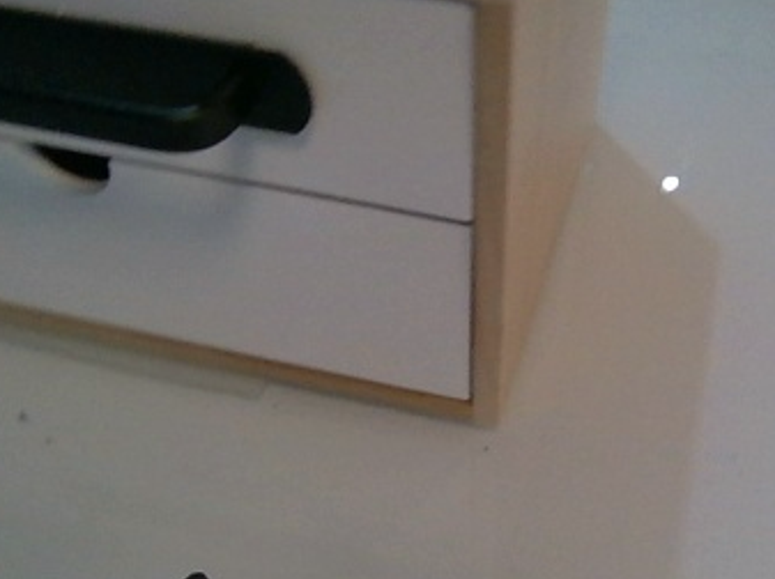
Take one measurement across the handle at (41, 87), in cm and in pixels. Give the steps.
Real span ≈ 3.5 cm
Opposite edges: (35, 127), (52, 18)
Apparent span = sqrt((52 - 35)^2 + (127 - 18)^2) = 110 px
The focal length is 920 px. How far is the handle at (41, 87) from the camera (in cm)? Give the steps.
Distance = focal length * real span / apparent span = 920 * 3.5 / 110 = 29.3 cm
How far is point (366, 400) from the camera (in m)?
0.425
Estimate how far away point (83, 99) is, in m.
0.279
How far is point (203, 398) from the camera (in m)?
0.417
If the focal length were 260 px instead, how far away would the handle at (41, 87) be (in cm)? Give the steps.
Distance = focal length * real span / apparent span = 260 * 3.5 / 110 = 8.3 cm
